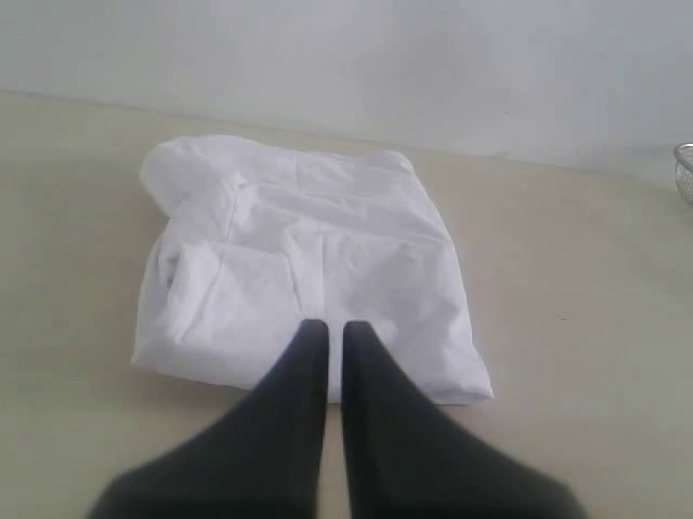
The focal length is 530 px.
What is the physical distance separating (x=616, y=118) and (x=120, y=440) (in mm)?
694

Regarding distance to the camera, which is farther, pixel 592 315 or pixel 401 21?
pixel 401 21

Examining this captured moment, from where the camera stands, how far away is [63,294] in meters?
0.357

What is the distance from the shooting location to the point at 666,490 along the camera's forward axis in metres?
0.325

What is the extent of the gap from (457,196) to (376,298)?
26.2 centimetres

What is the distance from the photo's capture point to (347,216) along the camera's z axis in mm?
443

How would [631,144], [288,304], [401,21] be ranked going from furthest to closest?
1. [631,144]
2. [401,21]
3. [288,304]

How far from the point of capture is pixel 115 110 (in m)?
0.613

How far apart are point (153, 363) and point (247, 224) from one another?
0.142 m

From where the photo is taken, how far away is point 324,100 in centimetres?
65.2

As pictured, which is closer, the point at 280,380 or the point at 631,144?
the point at 280,380

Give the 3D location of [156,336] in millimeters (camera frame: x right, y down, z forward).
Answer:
(-97, 53, 278)

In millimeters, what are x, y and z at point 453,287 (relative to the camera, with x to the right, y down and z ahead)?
(81, 39, 397)

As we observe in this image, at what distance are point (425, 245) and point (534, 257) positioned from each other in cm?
15.4

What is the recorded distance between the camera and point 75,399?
29.4 cm

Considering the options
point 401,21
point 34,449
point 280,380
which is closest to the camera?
point 280,380

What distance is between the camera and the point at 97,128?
22.34 inches

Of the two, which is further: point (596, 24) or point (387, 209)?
point (596, 24)

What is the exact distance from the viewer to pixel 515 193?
0.644 metres

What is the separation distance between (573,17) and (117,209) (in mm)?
531

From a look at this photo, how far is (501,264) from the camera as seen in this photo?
502 millimetres

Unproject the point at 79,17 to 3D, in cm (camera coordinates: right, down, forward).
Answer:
(-27.6, -22.7, 56.2)

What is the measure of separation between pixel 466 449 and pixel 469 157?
0.669 metres
